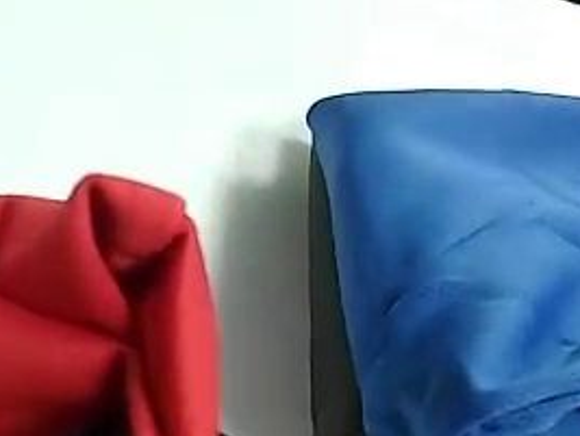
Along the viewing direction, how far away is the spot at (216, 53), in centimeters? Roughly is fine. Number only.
32
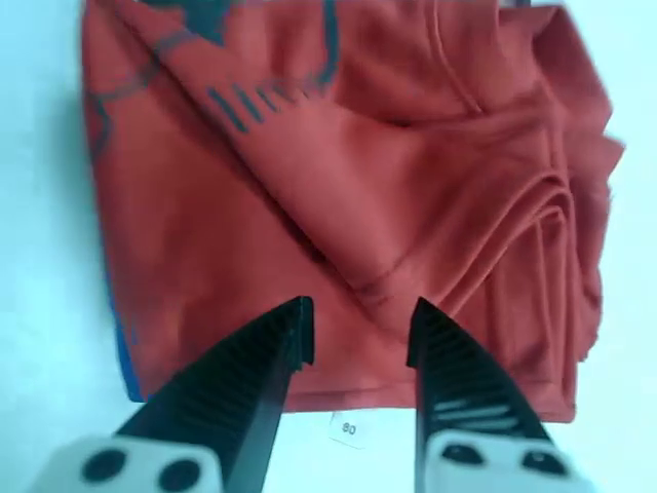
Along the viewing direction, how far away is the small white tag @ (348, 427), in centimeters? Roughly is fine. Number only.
22
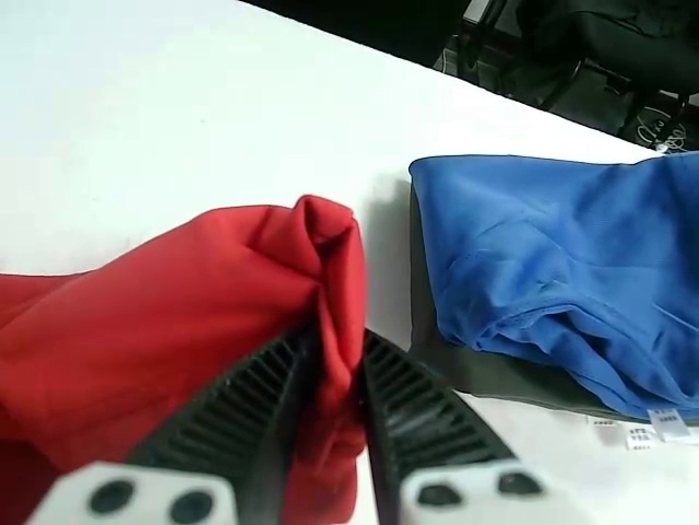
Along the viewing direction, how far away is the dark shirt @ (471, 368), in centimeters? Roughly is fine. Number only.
20
